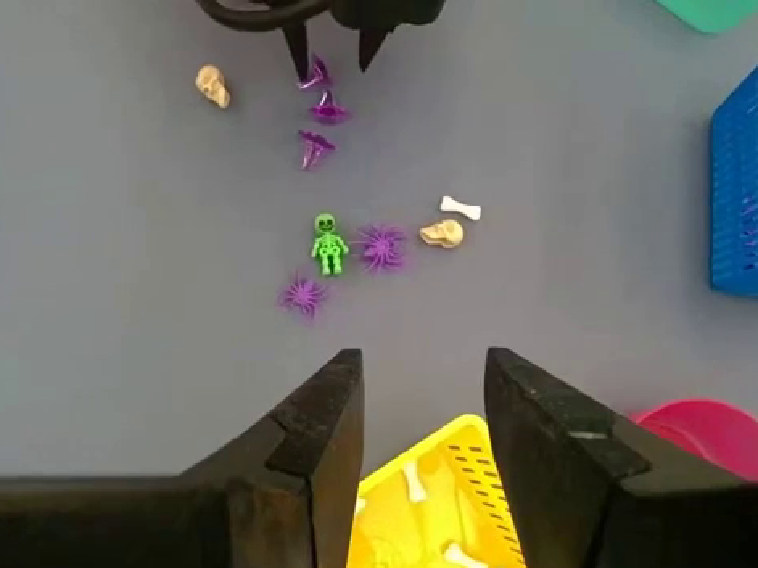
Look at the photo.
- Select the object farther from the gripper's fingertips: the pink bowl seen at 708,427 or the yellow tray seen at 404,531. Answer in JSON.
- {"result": "pink bowl"}
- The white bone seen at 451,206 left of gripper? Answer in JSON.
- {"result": false}
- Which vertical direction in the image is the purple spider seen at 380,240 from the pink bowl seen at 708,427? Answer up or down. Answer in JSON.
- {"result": "up"}
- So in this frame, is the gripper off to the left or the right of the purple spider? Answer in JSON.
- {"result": "right"}
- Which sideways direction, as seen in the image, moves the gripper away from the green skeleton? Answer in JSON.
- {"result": "right"}
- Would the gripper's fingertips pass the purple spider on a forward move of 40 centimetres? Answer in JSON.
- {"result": true}
